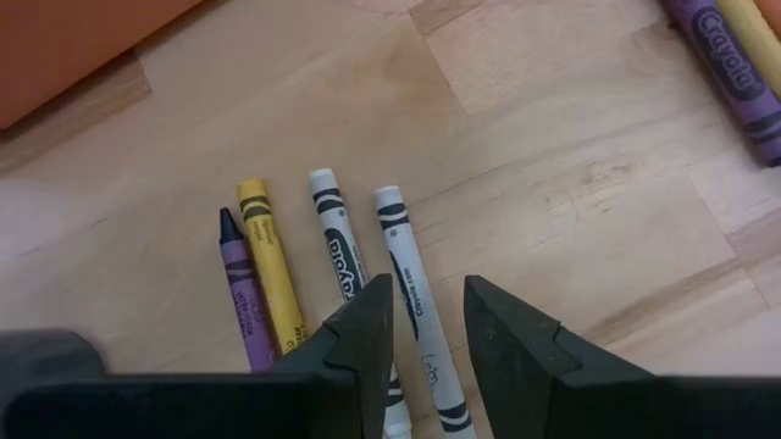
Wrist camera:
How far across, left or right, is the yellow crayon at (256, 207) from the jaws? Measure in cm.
Left by 5.4cm

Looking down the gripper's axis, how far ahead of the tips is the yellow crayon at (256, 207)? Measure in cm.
About 2.5cm

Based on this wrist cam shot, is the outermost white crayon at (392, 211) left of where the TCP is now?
Yes

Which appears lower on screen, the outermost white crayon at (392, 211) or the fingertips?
The fingertips

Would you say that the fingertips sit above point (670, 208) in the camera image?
No

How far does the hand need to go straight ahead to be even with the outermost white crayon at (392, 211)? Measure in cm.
About 1.9cm

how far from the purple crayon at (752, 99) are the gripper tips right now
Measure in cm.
About 10.4cm

